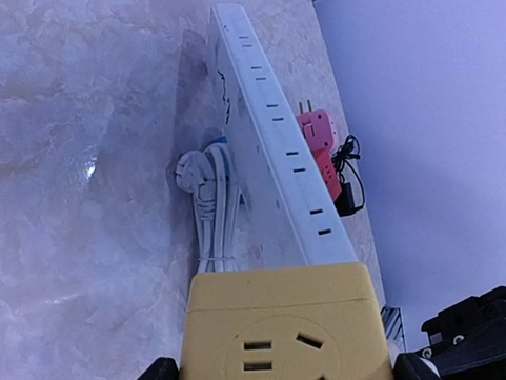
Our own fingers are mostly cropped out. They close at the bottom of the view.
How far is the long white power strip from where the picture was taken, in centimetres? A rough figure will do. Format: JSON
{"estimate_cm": 16}
